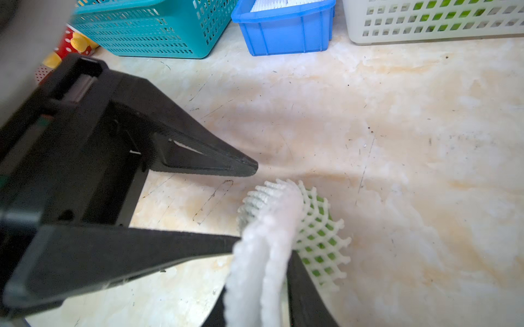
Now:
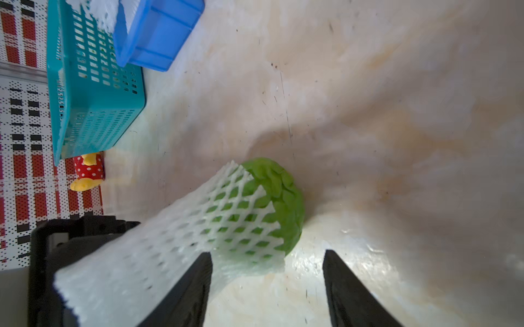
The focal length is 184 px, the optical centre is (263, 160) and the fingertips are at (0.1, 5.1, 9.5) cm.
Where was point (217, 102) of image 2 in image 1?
[296, 114]
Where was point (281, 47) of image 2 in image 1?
[383, 123]
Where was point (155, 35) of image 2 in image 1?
[279, 29]
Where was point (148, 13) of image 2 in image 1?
[296, 16]
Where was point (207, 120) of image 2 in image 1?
[275, 119]
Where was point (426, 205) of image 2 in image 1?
[462, 307]
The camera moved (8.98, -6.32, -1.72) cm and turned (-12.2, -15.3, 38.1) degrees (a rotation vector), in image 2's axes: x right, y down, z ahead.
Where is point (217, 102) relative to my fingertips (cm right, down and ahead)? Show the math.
Same point in image 1: (296, 114)
Lens distortion: small
With the camera's turn undone = (296, 114) rotated by (12.2, 15.3, -38.1) degrees = (296, 37)
Disparity in x = 296 − 217 = 79 px
Pixels from centre = 296 − 263 = 33 px
Depth = (focal length × move right − pixels from centre × move ahead) / disparity = (184 × 8.98 − 33 × (-1.72)) / 79 = (1652.32 − (-56.76)) / 79 = 1709.08 / 79 = 21.6 cm
Right of the camera ≈ -5.4 cm
Down from the camera ≈ -6.4 cm
Offset = (right, down, depth) − fingertips = (-5.4, -6.4, 21.6) − (0.1, 5.1, 9.5) = (-5.5, -11.5, 12.1) cm
Is that point where the fingertips would close? no
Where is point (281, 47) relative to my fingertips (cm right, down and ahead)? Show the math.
Same point in image 1: (383, 123)
Lens distortion: small
With the camera's turn undone = (383, 123) rotated by (12.2, 15.3, -38.1) degrees = (401, -47)
Disparity in x = 401 − 281 = 120 px
Pixels from centre = 401 − 263 = 138 px
Depth = (focal length × move right − pixels from centre × move ahead) / disparity = (184 × 8.98 − 138 × (-1.72)) / 120 = (1652.32 − (-237.36)) / 120 = 1889.68 / 120 = 15.7 cm
Right of the camera ≈ 1.5 cm
Down from the camera ≈ -9.0 cm
Offset = (right, down, depth) − fingertips = (1.5, -9.0, 15.7) − (0.1, 5.1, 9.5) = (1.4, -14.1, 6.2) cm
Is that point where the fingertips would close? no
